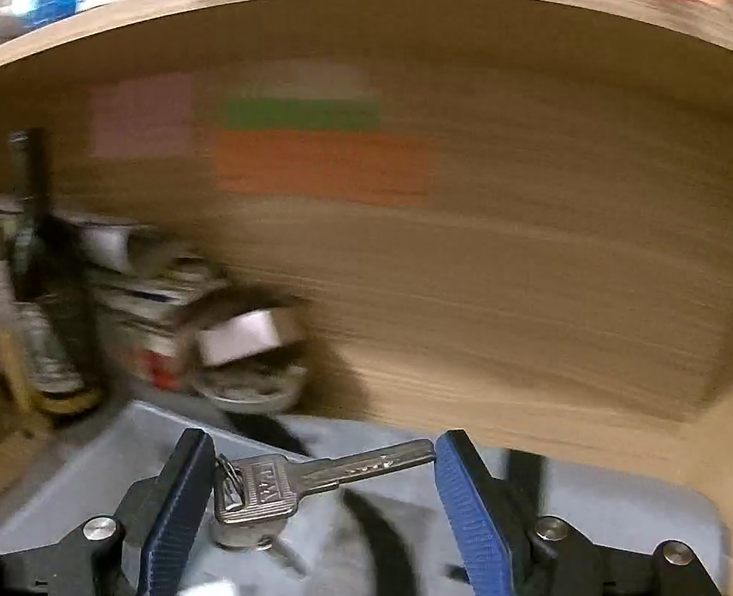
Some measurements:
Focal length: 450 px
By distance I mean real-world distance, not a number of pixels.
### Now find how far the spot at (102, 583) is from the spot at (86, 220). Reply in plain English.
The spot at (86, 220) and the spot at (102, 583) sit about 35.1cm from each other.

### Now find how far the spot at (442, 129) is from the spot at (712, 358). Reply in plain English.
The spot at (712, 358) and the spot at (442, 129) sit about 33.7cm from each other.

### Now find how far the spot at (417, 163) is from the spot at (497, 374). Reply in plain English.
The spot at (497, 374) and the spot at (417, 163) sit about 20.9cm from each other.

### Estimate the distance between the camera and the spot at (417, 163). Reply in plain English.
The camera sees the spot at (417, 163) at a depth of 37.3cm.

